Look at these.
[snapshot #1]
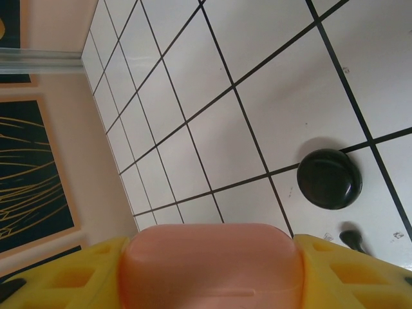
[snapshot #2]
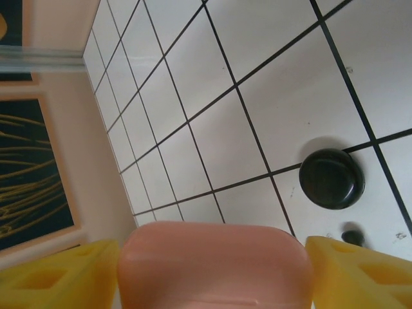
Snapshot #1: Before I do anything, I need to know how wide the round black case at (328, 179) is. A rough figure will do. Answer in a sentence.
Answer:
I'd say 5 cm.
